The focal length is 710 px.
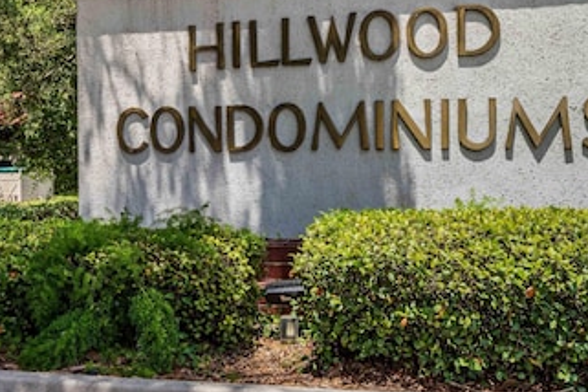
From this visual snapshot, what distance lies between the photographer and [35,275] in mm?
4388

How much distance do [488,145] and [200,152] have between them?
8.23ft

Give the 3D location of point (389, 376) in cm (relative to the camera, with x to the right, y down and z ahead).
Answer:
(53, 102, 414)

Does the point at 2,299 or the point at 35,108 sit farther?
the point at 35,108

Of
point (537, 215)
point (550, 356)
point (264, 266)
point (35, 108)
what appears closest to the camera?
point (550, 356)

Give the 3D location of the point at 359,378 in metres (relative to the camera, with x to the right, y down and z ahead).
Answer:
(0.37, 1.04, 4.16)

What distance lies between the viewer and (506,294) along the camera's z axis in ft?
12.7

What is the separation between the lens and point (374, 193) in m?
6.27

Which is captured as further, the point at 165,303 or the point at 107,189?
the point at 107,189

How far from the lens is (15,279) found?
445 centimetres

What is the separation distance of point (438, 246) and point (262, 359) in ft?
4.31

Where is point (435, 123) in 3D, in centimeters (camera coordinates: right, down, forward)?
(118, -62, 614)

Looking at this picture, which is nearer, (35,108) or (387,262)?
(387,262)

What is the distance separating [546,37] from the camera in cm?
592

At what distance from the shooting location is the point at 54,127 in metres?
14.4

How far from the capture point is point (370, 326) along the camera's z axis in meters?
4.05

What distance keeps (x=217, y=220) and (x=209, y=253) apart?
165 centimetres

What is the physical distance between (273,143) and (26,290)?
8.75ft

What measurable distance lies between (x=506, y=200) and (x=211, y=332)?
112 inches

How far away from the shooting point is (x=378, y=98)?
6.20m

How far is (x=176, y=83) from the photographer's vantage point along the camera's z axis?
652 cm

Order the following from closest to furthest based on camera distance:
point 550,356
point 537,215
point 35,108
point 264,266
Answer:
1. point 550,356
2. point 537,215
3. point 264,266
4. point 35,108

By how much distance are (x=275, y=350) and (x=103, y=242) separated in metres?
1.33
